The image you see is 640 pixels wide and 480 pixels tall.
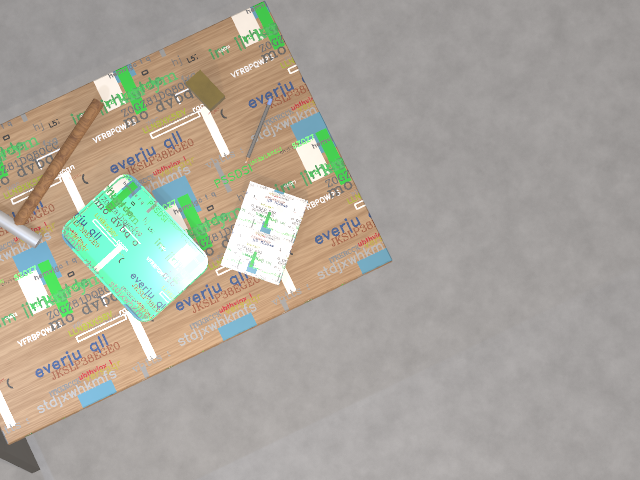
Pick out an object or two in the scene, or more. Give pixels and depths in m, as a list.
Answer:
- book [264,233]: 4.841 m
- pencil [259,129]: 4.876 m

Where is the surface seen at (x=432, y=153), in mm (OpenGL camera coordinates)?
(254, 196, -5561)

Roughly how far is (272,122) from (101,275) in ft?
1.492

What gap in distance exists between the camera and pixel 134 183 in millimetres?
4862

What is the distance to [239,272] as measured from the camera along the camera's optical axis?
484.1 centimetres

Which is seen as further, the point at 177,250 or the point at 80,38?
the point at 80,38

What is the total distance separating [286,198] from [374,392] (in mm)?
780

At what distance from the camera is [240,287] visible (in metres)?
4.837

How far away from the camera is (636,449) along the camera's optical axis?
546.8 centimetres

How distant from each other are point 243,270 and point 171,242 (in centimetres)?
15.3

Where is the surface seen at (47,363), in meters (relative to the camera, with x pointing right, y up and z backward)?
(-0.533, -0.242, -4.812)

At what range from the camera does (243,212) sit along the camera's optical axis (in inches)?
190.83

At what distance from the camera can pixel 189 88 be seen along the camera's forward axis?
4.879 meters

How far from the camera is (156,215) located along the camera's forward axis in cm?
485.3

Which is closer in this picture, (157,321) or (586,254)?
(157,321)

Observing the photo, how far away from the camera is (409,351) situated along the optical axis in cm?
549.5

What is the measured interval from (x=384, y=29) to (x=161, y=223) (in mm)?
987

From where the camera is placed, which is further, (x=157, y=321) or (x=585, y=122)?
(x=585, y=122)
